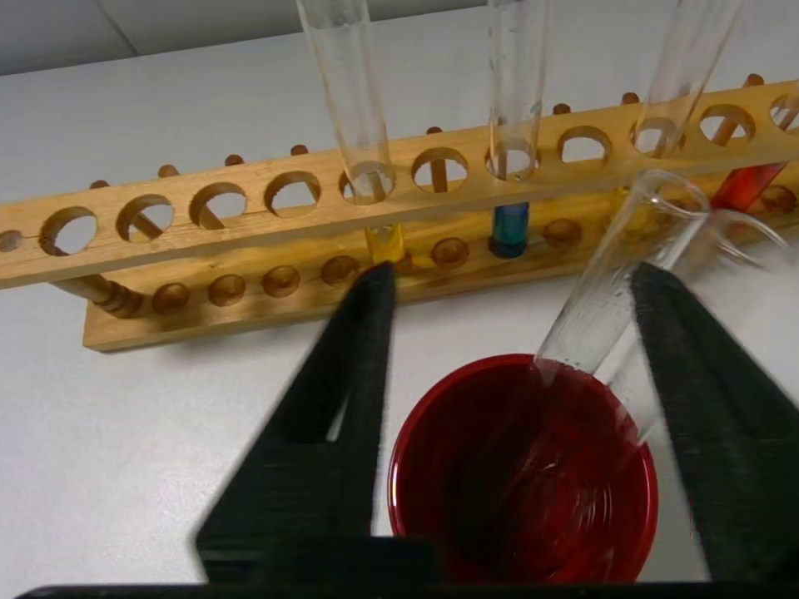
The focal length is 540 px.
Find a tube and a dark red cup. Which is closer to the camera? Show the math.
Tube: at (360, 138), depth ≈ 17.7 cm
Dark red cup: at (489, 442), depth ≈ 20.4 cm
Comparison: 17.7 < 20.4
Answer: tube
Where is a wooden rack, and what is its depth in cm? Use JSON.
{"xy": [212, 275], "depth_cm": 28.2}
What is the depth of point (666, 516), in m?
0.24
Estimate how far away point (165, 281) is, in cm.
28.3
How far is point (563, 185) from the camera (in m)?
0.21
